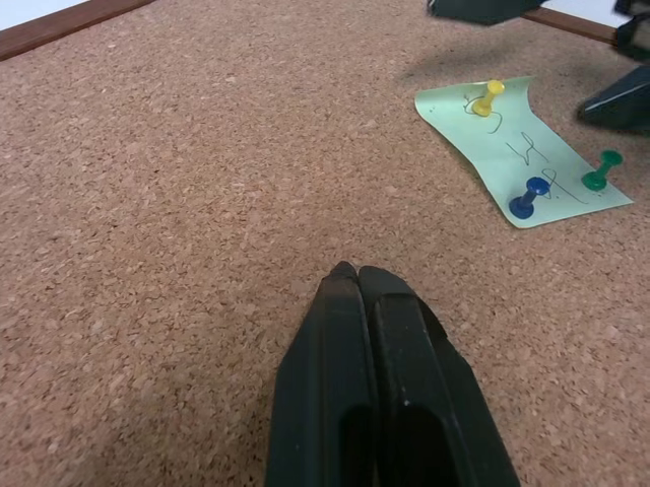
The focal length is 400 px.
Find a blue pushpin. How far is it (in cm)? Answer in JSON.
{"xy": [538, 187], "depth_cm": 11.9}
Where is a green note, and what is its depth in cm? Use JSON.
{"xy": [511, 146], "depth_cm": 15.1}
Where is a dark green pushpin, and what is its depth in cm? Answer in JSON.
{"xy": [594, 180], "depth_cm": 13.9}
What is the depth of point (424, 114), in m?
0.159
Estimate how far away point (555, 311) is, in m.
0.108
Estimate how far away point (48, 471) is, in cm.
7.5
